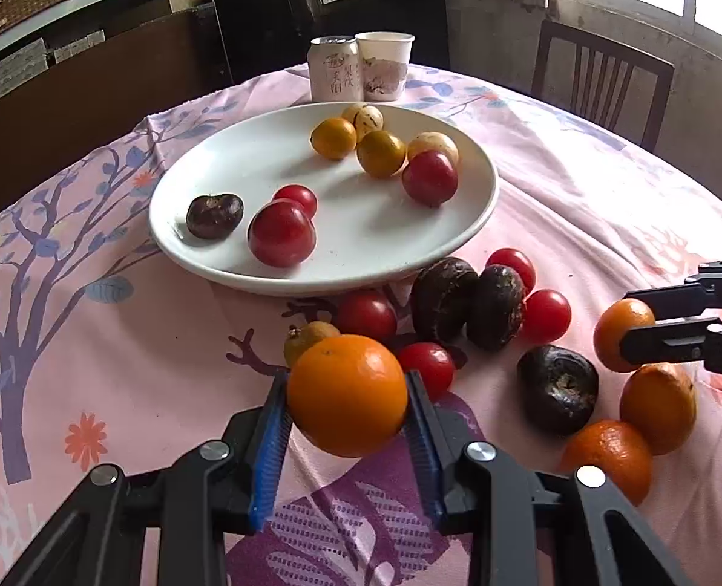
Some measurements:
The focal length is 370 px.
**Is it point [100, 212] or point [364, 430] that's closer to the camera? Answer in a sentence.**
Point [364, 430] is nearer the lens.

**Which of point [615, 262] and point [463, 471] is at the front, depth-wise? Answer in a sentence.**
That's point [463, 471].

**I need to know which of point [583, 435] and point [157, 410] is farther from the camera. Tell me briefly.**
Point [157, 410].

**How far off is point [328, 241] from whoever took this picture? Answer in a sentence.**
The depth is 24.1cm.

